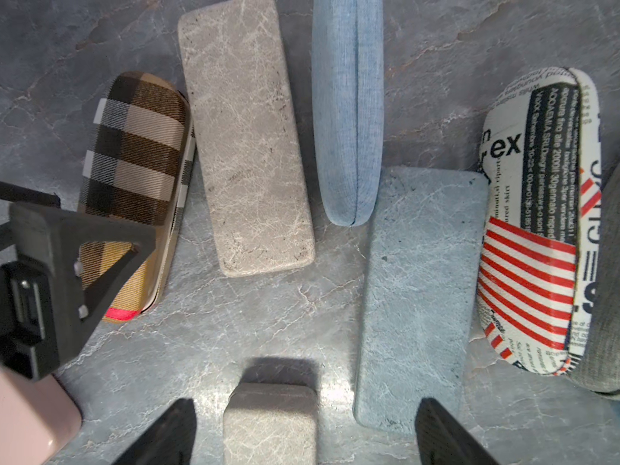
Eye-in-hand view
What does the blue-grey case at (420, 292) measure across?
I'd put it at 2.7 in.

Determine whether the blue-grey case at (420, 292) or the light blue fabric case at (347, 107) is closer to the camera.
The light blue fabric case is closest.

Length of the blue-grey case at (420, 292)?
6.3 in, roughly.

From the camera, how far is the newspaper-print case at (536, 224)?
About 6.2 in.

